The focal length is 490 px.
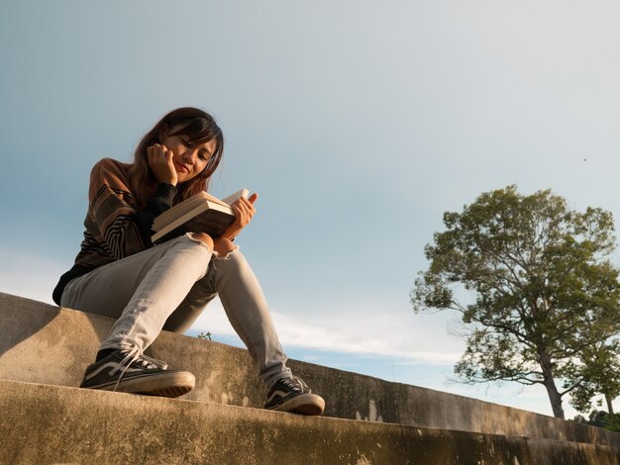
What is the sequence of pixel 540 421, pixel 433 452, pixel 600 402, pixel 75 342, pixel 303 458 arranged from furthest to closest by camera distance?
pixel 600 402
pixel 540 421
pixel 433 452
pixel 75 342
pixel 303 458

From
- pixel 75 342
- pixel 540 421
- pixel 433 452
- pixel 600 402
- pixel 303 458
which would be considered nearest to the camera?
pixel 303 458

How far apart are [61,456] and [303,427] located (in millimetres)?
789

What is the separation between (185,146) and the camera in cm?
264

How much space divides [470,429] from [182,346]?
3.39 m

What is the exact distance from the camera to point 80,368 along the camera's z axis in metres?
1.91

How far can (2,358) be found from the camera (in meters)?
1.69

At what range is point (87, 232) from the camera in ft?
7.85

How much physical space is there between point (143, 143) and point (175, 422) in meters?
1.71

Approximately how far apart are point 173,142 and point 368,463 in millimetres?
1814

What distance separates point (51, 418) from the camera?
3.63ft

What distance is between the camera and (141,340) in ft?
5.32

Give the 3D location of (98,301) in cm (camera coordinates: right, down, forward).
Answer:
(-89, 29, 208)

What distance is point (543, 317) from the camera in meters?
15.7

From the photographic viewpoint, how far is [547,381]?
15.6m

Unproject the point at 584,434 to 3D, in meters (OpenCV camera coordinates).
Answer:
(4.14, 3.05, 7.44)

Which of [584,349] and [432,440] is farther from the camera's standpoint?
[584,349]

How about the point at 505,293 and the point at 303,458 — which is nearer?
the point at 303,458

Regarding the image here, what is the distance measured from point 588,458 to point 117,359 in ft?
13.3

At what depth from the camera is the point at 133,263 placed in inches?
77.1

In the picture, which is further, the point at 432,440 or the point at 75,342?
the point at 432,440

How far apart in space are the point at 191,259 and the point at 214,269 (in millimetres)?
228

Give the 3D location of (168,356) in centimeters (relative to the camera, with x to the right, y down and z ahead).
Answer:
(-62, 55, 218)
